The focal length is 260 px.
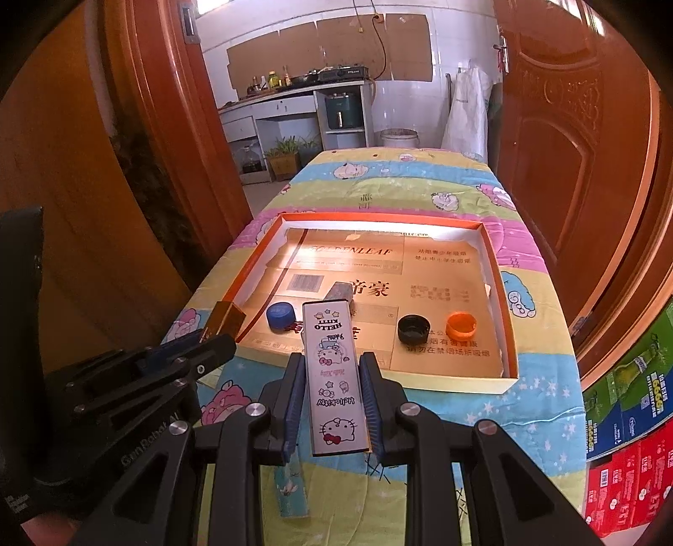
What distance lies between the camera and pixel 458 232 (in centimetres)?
32.2

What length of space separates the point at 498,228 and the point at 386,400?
14.97 inches

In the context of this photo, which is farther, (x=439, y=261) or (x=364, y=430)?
(x=439, y=261)

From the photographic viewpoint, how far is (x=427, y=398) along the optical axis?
19.9 centimetres

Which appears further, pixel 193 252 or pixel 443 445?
pixel 193 252

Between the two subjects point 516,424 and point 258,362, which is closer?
point 516,424

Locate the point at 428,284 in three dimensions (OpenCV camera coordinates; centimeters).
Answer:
(10.9, -1.1, 28.2)

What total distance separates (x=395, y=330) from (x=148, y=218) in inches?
13.19

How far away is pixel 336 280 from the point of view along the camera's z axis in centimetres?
30.8

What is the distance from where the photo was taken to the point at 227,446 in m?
0.06

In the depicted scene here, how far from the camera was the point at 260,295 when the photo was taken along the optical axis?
0.31m

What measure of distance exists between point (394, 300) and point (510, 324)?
12.5 centimetres

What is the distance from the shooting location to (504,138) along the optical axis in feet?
2.62

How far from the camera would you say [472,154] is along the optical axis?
59.8cm

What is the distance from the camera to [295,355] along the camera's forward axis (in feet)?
0.39

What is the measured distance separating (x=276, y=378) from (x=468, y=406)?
180 millimetres

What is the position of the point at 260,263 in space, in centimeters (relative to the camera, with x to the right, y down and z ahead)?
(-9.9, -4.1, 33.7)

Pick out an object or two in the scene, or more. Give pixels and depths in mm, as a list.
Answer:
- white HELLO KITTY box [335, 374]: 114 mm
- tray [449, 280]: 282 mm
